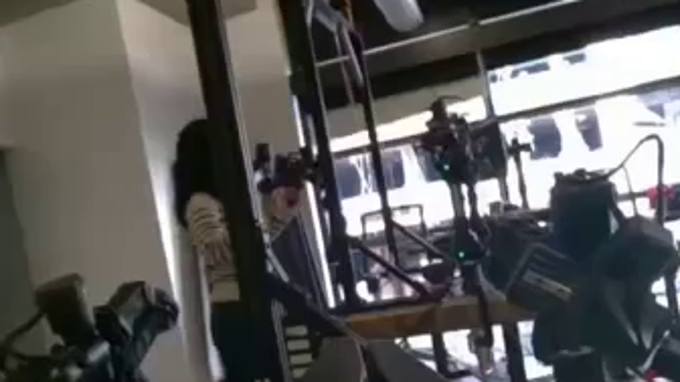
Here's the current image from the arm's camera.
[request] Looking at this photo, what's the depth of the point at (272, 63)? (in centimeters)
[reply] roughly 513.2 cm
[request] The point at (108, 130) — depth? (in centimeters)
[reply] roughly 470.0 cm
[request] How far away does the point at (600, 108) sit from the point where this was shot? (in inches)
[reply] roughly 187.2 in
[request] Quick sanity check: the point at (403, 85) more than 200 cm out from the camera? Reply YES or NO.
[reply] YES
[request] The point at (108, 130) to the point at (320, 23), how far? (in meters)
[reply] roughly 2.837 m
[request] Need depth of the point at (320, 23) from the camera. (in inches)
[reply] roughly 92.7 in
